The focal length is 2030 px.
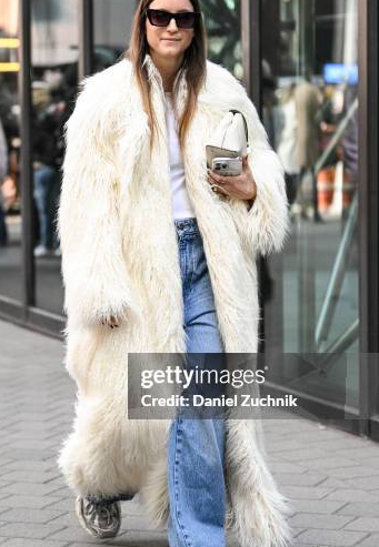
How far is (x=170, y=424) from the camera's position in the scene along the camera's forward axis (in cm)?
637

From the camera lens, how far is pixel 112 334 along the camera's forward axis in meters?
6.36

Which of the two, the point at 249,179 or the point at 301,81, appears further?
the point at 301,81

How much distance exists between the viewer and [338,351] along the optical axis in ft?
32.4

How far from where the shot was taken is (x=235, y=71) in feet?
36.0

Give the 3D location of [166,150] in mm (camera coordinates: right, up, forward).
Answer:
(-73, 386, 6359)

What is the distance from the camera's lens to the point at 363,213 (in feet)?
29.8

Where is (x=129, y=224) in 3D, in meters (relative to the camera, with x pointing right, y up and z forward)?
(-0.19, 0.15, 6.29)

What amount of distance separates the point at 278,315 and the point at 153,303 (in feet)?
14.4

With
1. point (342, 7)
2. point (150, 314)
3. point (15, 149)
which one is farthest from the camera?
point (15, 149)

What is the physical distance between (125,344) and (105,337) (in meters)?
0.08

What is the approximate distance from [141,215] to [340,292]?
3.81 m

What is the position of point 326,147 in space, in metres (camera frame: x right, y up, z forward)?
(0.69, 0.64, 10.24)

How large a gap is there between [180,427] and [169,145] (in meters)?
0.90

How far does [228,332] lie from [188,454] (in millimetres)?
402

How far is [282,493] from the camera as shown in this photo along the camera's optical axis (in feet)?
25.4

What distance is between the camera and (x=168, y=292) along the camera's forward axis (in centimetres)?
629

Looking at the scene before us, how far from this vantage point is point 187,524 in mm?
6221

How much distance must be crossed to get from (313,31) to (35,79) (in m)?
4.59

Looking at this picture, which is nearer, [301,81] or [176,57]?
[176,57]

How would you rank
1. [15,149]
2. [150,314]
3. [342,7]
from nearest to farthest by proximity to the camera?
[150,314] → [342,7] → [15,149]

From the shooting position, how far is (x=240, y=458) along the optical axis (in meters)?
6.38

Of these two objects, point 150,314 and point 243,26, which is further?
point 243,26
